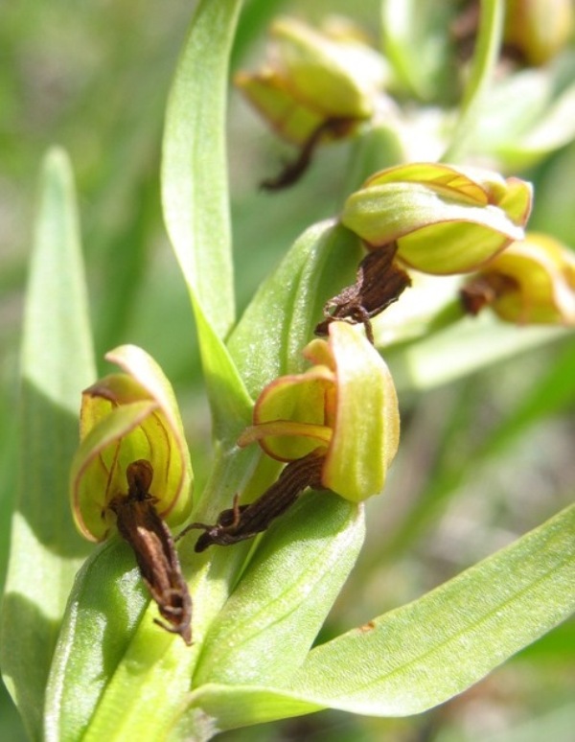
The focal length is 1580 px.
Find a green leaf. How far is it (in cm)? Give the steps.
Location: (421, 641)
Edge pixels: (214, 730), (573, 572)
Apparent size = √((573 − 214)² + (730 − 572)²) = 392 px
Actual size ≈ 1.3 cm
Distance from the camera = focal length × actual size ÷ apparent size = 1580 × 1.3 ÷ 392 = 5.2 cm
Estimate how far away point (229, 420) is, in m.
0.06
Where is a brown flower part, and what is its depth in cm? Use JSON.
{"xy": [154, 549], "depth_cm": 5.2}
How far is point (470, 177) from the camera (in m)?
0.06
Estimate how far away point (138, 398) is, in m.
0.05
